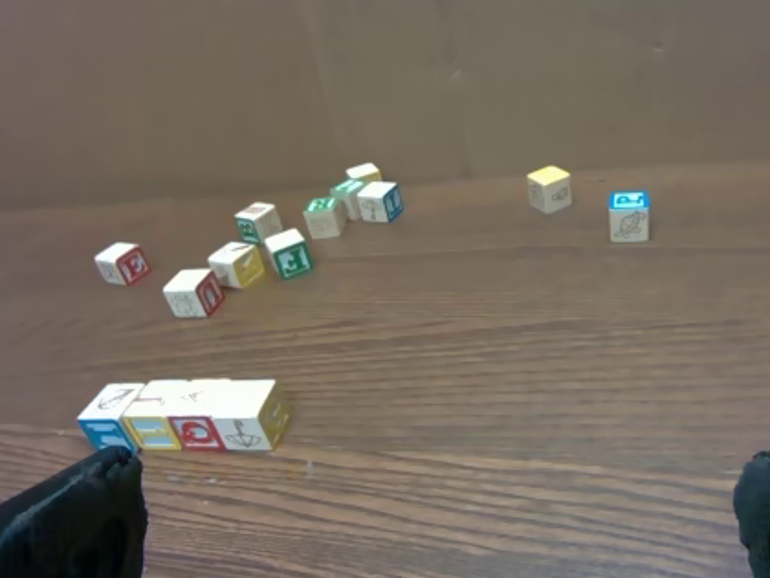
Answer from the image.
How broad is the pale wooden cube seen at (x=237, y=265) (meters)? No need to be exact. -> Somewhere near 0.04 m.
Find the distance between the blue-marked cube seen at (x=629, y=210) and the camera. (Unit: meters) No need to be exact. -> That's 0.46 m.
